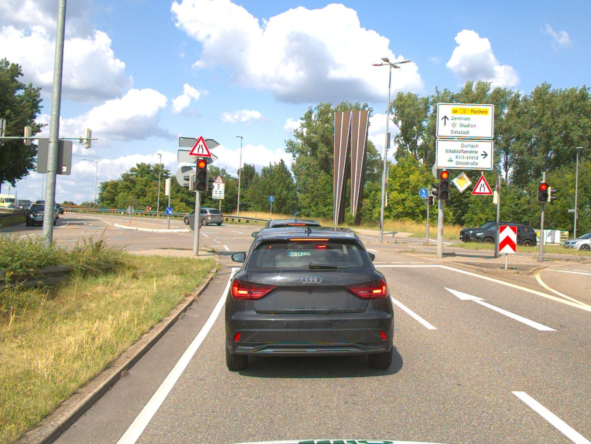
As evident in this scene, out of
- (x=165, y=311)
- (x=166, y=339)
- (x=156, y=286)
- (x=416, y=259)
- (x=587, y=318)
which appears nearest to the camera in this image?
(x=166, y=339)

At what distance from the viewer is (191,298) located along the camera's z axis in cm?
1081

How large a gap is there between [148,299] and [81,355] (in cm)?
366

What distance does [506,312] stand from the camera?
994 cm

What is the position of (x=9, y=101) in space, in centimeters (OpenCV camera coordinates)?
(-2093, -839, 4423)

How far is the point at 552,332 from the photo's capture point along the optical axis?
26.9 feet

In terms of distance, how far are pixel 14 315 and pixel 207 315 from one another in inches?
112

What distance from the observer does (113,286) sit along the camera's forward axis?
35.9ft

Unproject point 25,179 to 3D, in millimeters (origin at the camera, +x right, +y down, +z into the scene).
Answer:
(-30193, -4505, 67736)

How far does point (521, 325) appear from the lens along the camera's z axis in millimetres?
8770

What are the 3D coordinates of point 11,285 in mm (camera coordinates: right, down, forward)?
(-3934, 838, 8392)

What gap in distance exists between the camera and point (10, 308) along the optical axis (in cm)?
756

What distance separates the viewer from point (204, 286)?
42.4ft

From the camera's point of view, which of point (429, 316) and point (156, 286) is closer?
point (429, 316)

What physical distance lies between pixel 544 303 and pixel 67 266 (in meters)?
8.62

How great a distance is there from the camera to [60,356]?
589 centimetres

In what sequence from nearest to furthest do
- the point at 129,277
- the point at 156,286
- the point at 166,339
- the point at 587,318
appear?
the point at 166,339, the point at 587,318, the point at 156,286, the point at 129,277

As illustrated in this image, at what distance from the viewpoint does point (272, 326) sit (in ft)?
18.6

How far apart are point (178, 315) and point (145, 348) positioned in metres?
2.25

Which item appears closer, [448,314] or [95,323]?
[95,323]

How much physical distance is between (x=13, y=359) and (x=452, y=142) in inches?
796

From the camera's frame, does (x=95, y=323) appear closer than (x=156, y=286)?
Yes

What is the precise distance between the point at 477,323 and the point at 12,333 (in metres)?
6.27
